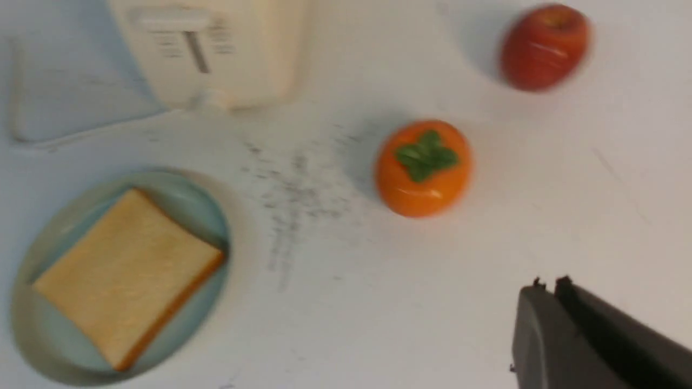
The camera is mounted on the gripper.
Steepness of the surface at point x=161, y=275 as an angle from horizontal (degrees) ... 5
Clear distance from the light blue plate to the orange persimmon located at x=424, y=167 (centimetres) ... 13.9
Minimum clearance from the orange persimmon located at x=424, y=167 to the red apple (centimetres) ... 8.9
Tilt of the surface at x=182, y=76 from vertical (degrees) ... 2
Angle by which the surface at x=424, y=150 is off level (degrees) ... 6
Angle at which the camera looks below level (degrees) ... 63
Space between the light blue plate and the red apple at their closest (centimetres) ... 28.6
